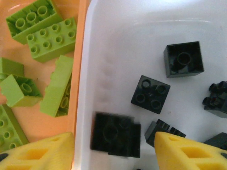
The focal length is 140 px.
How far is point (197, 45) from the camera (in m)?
0.14
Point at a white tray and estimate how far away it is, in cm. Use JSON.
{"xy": [117, 42], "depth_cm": 17.1}
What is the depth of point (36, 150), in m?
0.07
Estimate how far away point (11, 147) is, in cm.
16.4
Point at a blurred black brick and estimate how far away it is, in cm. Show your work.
Location: (115, 134)
Endpoints: (114, 155), (119, 115)
Span in the image = √((119 − 114)² + (155 − 115)²) = 40 px
Real span ≈ 4.0 cm
Depth = focal length × real span / span in the image = 140 × 4.0 / 40 = 14.0 cm
